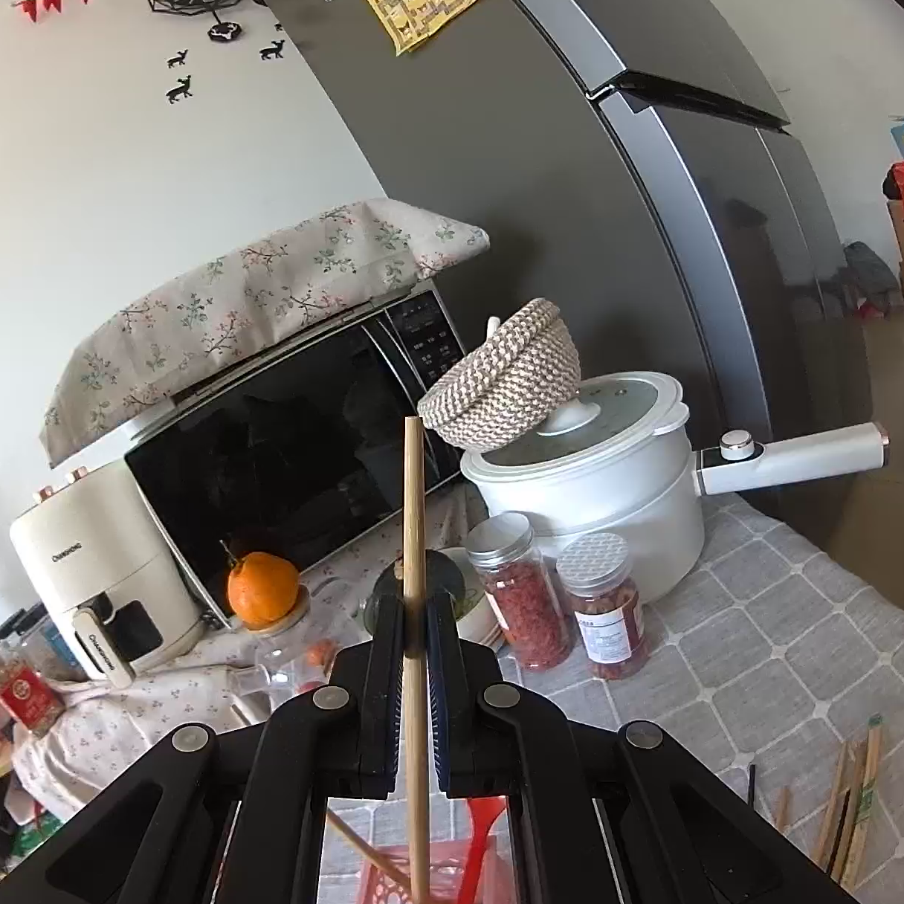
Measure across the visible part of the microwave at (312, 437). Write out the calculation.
Physical span ≈ 25.8 cm
Edge pixels: (258, 354), (372, 527)
Span in the image = √((372 - 258)² + (527 - 354)²) = 207 px
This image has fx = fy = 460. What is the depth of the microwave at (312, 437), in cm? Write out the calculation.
Depth = focal length × physical span / span in the image = 460 × 25.8 / 207 = 57.3 cm
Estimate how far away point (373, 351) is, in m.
0.546
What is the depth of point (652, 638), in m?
0.358
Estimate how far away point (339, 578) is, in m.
0.571
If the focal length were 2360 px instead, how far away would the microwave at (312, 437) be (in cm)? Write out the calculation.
Depth = focal length × physical span / span in the image = 2360 × 25.8 / 207 = 294.1 cm
